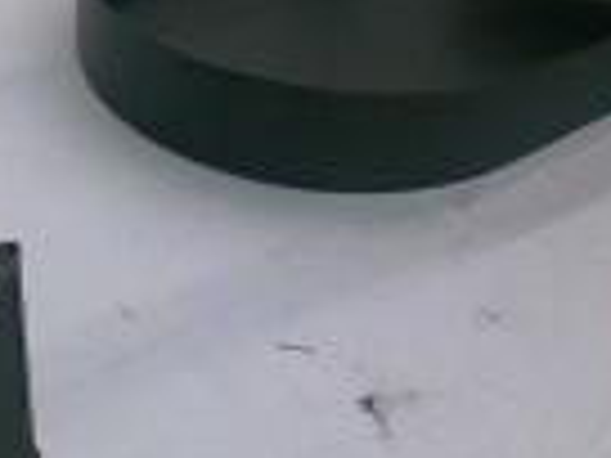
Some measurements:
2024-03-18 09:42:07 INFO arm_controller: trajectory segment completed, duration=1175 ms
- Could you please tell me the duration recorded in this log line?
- The recorded duration is 1175 ms.
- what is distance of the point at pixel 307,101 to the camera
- 23.7 centimeters
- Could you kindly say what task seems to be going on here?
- No particular task can be made out from this view.
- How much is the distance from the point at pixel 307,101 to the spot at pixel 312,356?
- 6.5 centimeters
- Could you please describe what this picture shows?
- It is a blurry close-up of a pale, whitish surface with small dark marks and a faint line, with a smooth, dark, rounded object at the top and a dark edge at the lower left.
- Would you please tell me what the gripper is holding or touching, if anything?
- Nothing can be clearly seen being held, and it isn't clear whether the gripper is touching anything.
